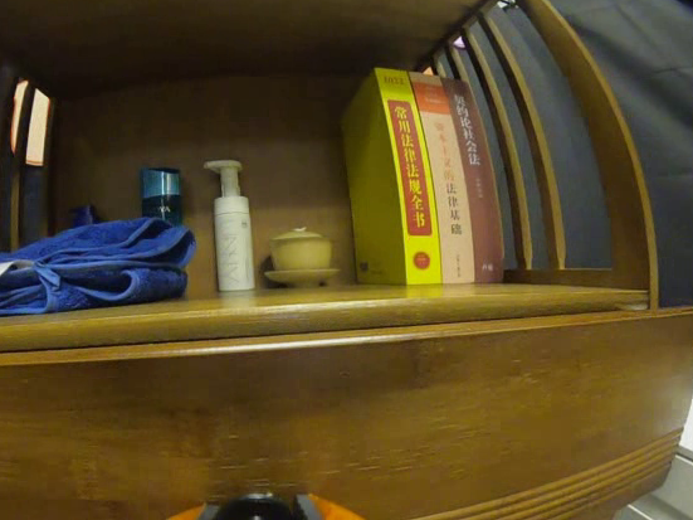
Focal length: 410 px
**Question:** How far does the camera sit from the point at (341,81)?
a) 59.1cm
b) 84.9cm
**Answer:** a

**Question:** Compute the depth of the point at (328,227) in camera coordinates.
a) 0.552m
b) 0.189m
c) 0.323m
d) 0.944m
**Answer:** a

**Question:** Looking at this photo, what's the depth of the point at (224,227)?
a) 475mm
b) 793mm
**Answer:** a

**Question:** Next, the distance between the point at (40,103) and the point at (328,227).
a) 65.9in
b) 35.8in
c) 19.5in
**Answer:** c

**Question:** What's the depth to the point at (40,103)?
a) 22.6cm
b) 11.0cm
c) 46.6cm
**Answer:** c

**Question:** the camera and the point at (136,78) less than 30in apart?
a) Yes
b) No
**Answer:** a

